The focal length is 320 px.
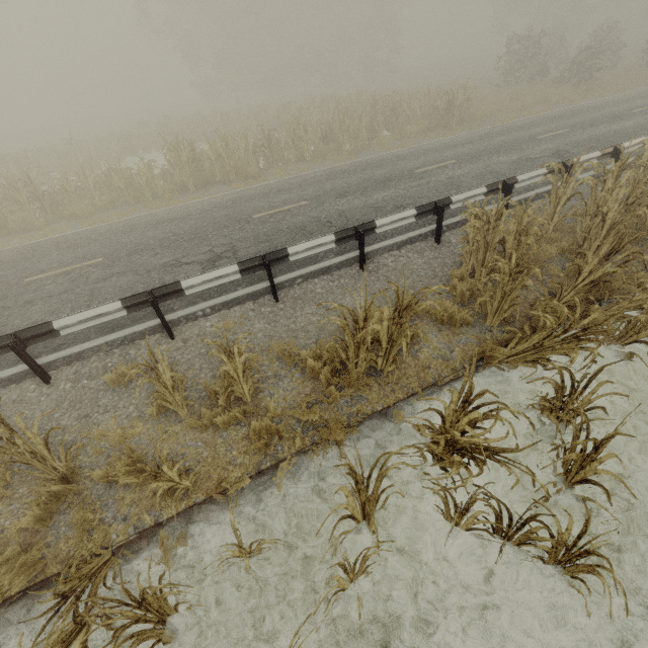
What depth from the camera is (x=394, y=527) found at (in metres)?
3.90

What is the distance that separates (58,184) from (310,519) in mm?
16069

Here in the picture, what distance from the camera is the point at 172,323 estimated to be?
6.15 metres

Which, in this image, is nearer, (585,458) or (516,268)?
(585,458)

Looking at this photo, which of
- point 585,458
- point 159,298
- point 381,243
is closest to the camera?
point 585,458

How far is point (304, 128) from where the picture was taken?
14.7 m

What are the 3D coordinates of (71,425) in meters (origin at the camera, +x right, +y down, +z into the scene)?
(-3.63, 1.46, 4.65)

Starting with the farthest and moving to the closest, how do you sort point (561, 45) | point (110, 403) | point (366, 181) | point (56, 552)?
point (561, 45)
point (366, 181)
point (110, 403)
point (56, 552)

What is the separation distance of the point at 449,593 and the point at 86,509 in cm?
410

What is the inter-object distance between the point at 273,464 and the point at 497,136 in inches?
626

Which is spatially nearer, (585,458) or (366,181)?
(585,458)

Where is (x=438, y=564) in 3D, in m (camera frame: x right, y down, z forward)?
(1.27, 2.65, 3.57)

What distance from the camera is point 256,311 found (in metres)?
6.30

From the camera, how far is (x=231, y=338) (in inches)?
227

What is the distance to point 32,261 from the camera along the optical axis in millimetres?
8867

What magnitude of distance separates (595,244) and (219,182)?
13.5 m

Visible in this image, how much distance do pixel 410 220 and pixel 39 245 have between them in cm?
1102

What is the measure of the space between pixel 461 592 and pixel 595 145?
1442 centimetres

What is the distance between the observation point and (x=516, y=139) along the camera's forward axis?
12945 mm

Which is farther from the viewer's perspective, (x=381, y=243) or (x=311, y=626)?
(x=381, y=243)

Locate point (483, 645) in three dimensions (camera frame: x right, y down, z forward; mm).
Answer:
(1506, 3037, 3061)

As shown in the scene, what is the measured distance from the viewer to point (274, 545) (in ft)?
12.6
